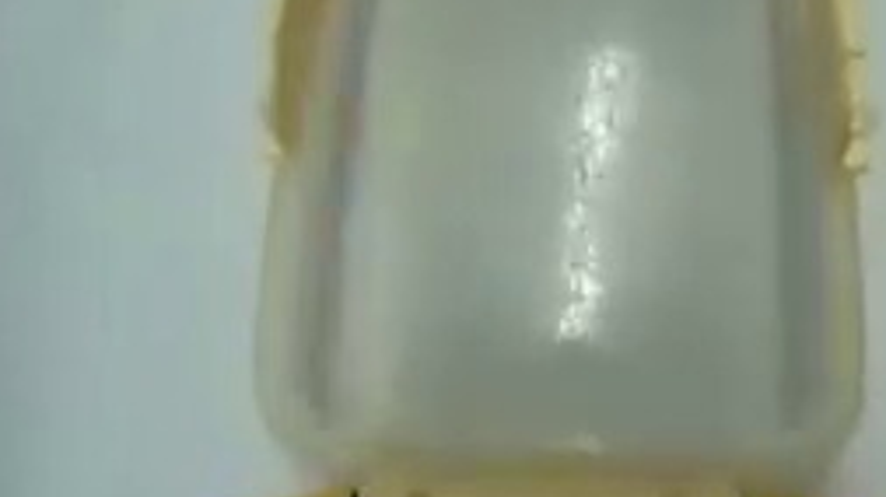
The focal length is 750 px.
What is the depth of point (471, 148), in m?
0.145
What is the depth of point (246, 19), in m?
0.168
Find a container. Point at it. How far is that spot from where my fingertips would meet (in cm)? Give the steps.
Where the fingertips would meet: pixel (537, 439), depth ≈ 12.4 cm
Container: pixel (558, 274), depth ≈ 13.5 cm
Forward = object depth − fingertip depth = 13.5 − 12.4 = 1.1 cm
Right of the fingertips ≈ 0.4 cm
Down from the fingertips ≈ -2.8 cm
Straight-line distance = √(forward² + right² + down²) = √(1.1² + 0.4² + (-2.8)²) = 3.0 cm
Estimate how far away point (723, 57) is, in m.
0.147
